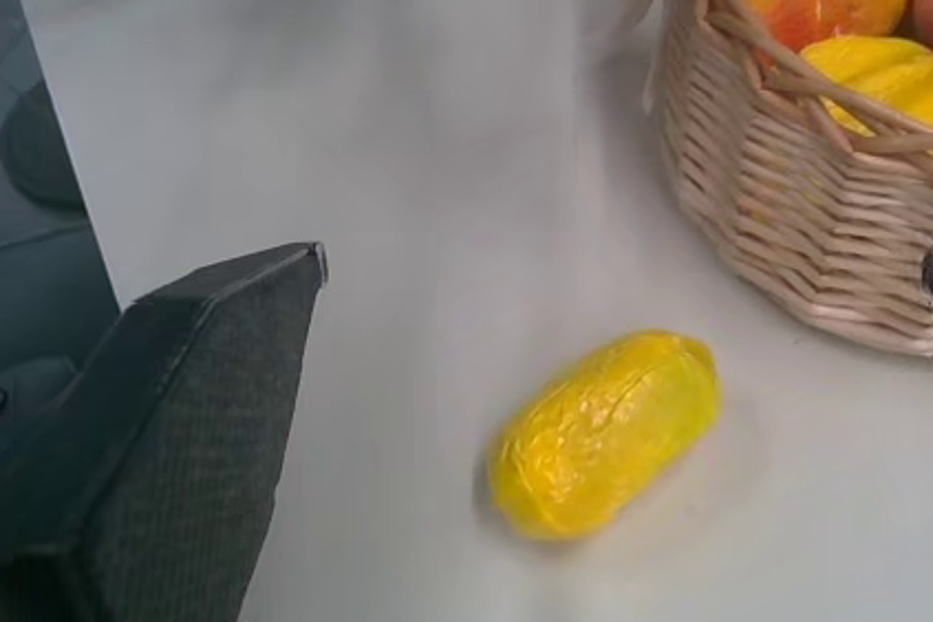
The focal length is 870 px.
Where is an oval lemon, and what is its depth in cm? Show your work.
Pixel: (605, 429)
Edge pixels: (503, 519), (702, 344)
Size in pixels = √((702 - 503)² + (519 - 344)²) = 265 px
Actual size ≈ 7.5 cm
Depth = focal length × actual size / size in pixels = 870 × 7.5 / 265 = 24.6 cm
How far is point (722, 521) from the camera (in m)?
0.255
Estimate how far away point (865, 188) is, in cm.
23.5
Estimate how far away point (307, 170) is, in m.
0.351
